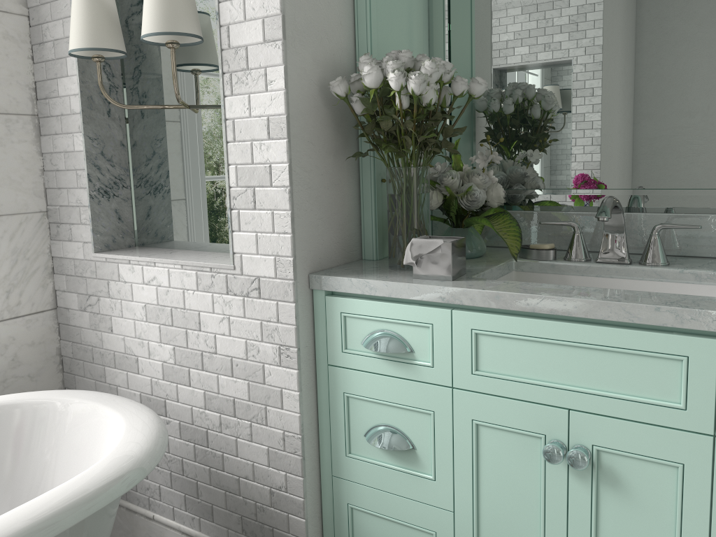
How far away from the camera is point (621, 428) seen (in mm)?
1409

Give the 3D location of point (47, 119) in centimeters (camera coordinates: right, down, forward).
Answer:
(-116, -46, 233)

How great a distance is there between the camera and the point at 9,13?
225 cm

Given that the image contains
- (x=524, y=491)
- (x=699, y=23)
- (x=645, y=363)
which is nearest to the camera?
(x=645, y=363)

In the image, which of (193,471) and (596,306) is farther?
(193,471)

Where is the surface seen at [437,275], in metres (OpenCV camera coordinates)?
(0.22, 0.09, 1.68)

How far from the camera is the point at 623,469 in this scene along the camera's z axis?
4.67 feet

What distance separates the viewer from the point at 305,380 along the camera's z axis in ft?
6.06

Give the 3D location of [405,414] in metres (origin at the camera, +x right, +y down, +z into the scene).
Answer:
(0.13, 0.48, 1.73)

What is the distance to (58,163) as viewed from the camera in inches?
91.6

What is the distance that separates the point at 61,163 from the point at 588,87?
6.22 feet

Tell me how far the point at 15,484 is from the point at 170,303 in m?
0.70

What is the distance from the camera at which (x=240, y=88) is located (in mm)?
1795

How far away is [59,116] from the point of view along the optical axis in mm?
2287

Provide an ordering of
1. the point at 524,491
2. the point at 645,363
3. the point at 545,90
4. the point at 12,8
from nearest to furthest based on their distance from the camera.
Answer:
the point at 645,363 → the point at 524,491 → the point at 545,90 → the point at 12,8

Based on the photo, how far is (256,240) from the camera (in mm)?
1837

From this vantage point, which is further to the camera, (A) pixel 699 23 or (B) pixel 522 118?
(B) pixel 522 118

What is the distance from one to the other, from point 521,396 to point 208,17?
154cm

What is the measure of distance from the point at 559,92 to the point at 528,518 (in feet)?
4.36

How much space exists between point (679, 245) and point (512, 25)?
3.00ft

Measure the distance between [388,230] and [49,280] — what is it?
1427 millimetres

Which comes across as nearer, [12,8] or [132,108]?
[132,108]

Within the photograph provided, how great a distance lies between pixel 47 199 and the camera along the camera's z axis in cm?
239
